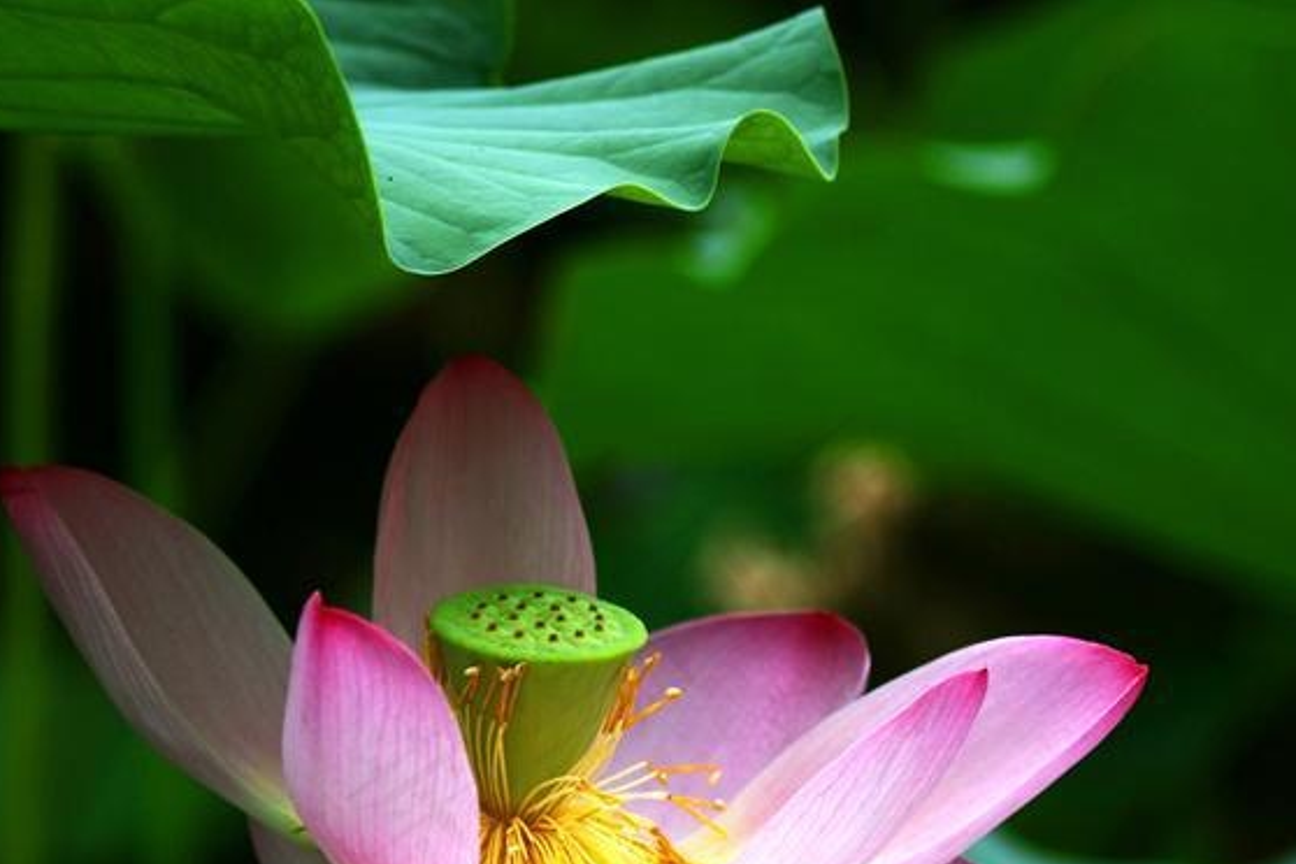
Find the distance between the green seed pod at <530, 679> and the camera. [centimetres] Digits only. 71.9
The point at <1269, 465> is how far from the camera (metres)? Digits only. 1.238
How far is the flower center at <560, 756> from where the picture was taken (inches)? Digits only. 29.2
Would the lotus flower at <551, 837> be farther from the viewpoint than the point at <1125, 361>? No.
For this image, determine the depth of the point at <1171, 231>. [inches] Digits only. 45.4
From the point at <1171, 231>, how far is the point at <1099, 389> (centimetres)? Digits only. 9.6
